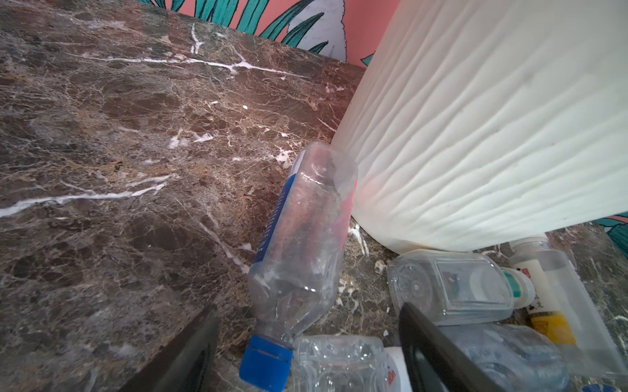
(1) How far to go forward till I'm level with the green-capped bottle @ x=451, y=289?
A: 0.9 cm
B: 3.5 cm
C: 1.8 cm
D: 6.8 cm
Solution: D
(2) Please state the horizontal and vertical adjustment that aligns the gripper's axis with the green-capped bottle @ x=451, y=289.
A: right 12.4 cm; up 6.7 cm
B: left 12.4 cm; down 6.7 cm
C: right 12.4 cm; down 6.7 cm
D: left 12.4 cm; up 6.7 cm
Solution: C
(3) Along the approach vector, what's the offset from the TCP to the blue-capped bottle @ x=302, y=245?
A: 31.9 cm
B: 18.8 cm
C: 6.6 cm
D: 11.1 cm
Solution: C
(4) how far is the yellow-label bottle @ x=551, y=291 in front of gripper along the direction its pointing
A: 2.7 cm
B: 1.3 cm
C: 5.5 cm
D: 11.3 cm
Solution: D
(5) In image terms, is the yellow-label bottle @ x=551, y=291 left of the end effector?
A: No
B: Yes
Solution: A
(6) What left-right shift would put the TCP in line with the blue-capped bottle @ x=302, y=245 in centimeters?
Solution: Left 0.2 cm.
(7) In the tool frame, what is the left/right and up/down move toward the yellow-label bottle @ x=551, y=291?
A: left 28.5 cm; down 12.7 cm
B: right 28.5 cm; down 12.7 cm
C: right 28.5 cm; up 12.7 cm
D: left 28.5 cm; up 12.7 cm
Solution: B
